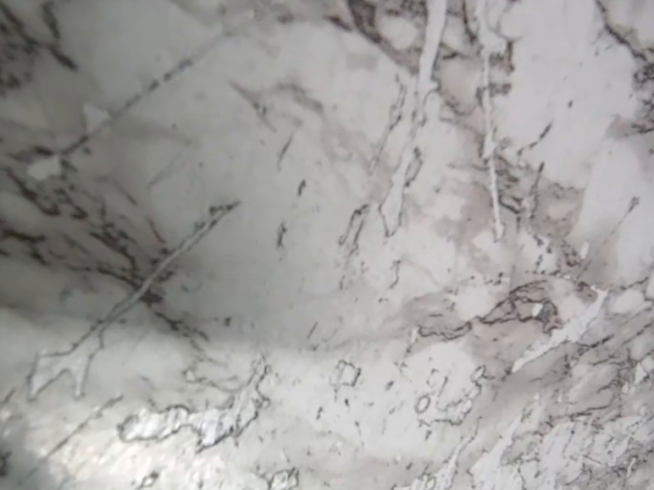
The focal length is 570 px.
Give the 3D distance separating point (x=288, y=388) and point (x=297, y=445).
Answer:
1.6 cm
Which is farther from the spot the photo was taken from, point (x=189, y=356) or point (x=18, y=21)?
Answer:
point (x=189, y=356)
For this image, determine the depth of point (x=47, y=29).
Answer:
7.7 cm
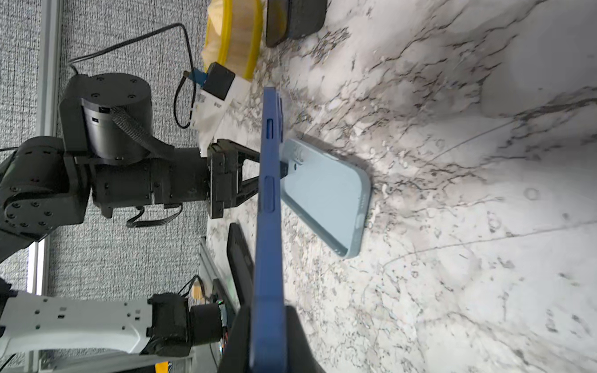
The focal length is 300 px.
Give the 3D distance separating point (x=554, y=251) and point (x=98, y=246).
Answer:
86.4 cm
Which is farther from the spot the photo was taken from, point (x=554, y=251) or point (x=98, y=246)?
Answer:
point (x=98, y=246)
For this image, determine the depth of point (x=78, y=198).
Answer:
26.0 cm
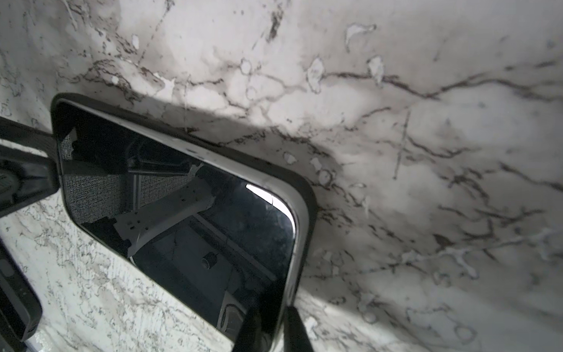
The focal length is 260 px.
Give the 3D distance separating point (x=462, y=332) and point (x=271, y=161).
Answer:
8.3 cm
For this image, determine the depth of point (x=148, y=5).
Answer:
10.6 cm
